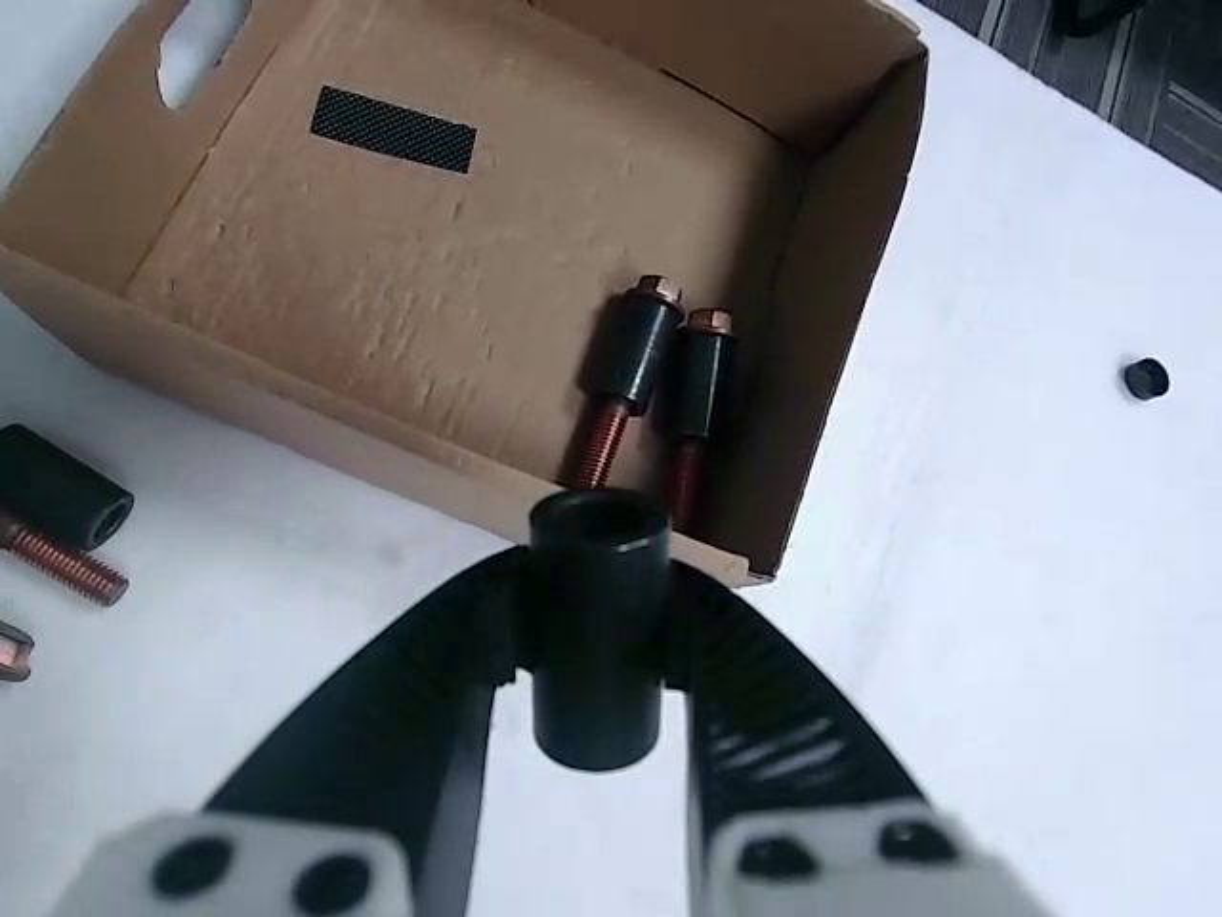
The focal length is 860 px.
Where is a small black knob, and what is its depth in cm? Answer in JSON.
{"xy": [1144, 379], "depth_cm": 33.7}
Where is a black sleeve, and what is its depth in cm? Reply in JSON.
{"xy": [602, 669], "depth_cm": 12.5}
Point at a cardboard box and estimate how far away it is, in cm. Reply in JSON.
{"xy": [850, 268], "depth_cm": 25.5}
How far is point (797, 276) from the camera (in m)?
0.289
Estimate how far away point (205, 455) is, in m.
0.243
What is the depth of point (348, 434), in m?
0.205
